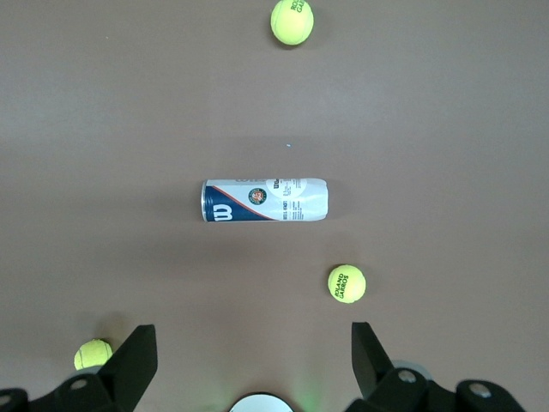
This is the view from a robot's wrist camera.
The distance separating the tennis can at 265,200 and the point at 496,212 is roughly 43.8 centimetres.
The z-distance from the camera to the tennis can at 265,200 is 55.0 centimetres.
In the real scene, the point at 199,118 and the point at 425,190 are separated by 43.4 centimetres, point to point.
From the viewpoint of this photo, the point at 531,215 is 62.0 centimetres away.
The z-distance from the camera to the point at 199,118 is 59.7 centimetres.
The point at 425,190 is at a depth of 61.4 centimetres.
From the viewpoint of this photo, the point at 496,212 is 62.0 centimetres away.
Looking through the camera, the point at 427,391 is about 9.8 centimetres away.
